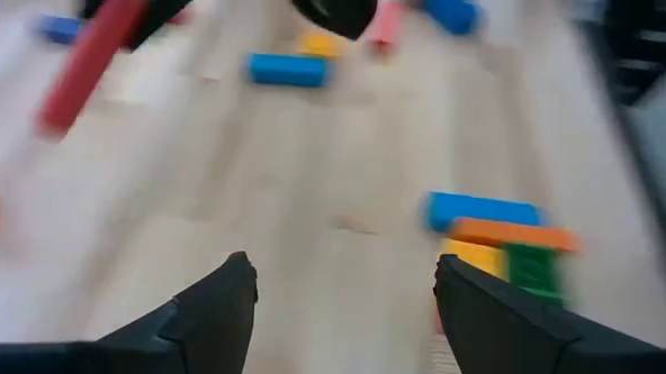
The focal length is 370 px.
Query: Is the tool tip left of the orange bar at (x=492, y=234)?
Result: yep
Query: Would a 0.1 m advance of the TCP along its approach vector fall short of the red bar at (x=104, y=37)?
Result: nope
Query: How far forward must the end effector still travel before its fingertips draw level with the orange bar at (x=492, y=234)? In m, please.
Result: 0.117 m
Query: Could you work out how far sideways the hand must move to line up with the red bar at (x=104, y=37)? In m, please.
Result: 0.092 m left
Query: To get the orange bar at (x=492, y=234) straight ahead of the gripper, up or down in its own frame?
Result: down
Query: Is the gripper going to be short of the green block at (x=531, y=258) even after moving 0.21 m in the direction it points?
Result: nope
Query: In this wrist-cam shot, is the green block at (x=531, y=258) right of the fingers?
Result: yep
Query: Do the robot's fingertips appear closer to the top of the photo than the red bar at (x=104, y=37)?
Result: nope
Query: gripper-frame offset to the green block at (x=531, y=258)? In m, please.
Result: 0.125 m right, 0.053 m down, 0.104 m forward
